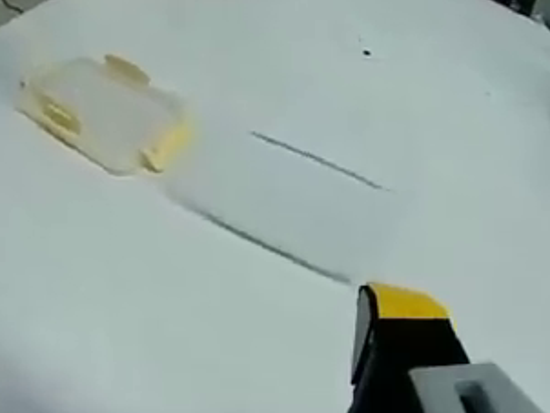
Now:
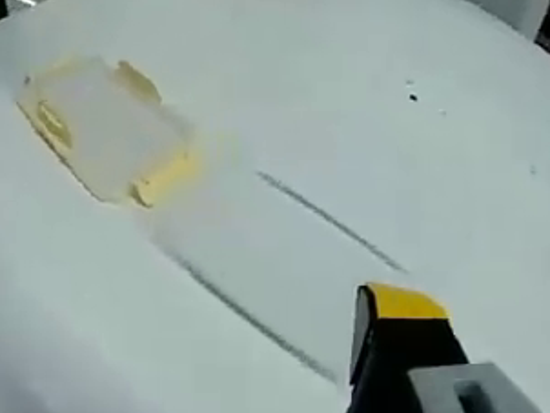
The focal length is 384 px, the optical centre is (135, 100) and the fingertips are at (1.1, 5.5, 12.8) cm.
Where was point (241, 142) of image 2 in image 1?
[225, 108]
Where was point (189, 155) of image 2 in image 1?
[184, 125]
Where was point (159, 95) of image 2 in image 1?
[147, 77]
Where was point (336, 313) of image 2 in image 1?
[339, 232]
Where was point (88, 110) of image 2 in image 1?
[86, 101]
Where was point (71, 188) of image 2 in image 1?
[84, 169]
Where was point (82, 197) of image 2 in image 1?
[96, 174]
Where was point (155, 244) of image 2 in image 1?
[173, 202]
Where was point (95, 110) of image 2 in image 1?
[93, 100]
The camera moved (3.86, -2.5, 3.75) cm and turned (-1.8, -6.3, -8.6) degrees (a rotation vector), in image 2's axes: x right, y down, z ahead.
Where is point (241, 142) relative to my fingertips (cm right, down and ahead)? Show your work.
Match in image 1: (225, 108)
Lens distortion: small
Without the rotation = (225, 108) rotated by (1.8, 6.3, 8.6) degrees = (269, 113)
Disparity in y = 113 - 142 = -29 px
Pixels from centre = 113 - 100 = 13 px
Depth = (focal length * move down - pixels from centre * move ahead) / disparity = (384 * (-2.5) - 13 * 3.75) / (-29) = (-960 - 48.75) / (-29) = -1008.75 / (-29) = 34.8 cm
Right of the camera ≈ 9.9 cm
Down from the camera ≈ 4.0 cm
Offset = (right, down, depth) - fingertips = (9.9, 4.0, 34.8) - (1.1, 5.5, 12.8) = (8.8, -1.5, 22.0) cm
Between the fingers? no
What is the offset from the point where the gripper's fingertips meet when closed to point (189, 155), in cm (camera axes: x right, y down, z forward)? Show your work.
Match in image 1: (184, 125)
Lens distortion: small
Without the rotation = (184, 125) rotated by (1.8, 6.3, 8.6) degrees = (224, 124)
Disparity in x = 224 - 189 = 35 px
Pixels from centre = 224 - 135 = 89 px
Depth = (focal length * move right - pixels from centre * move ahead) / disparity = (384 * 3.86 - 89 * 3.75) / 35 = (1482.24 - 333.75) / 35 = 1148.49 / 35 = 32.8 cm
Right of the camera = (x - centre x) * depth / focal length = (189 - 135) * 32.8 / 384 = 4.6 cm
Down from the camera = (y - centre y) * depth / focal length = (155 - 100) * 32.8 / 384 = 4.7 cm
Offset = (right, down, depth) - fingertips = (4.6, 4.7, 32.8) - (1.1, 5.5, 12.8) = (3.5, -0.8, 20.0) cm
Between the fingers? no
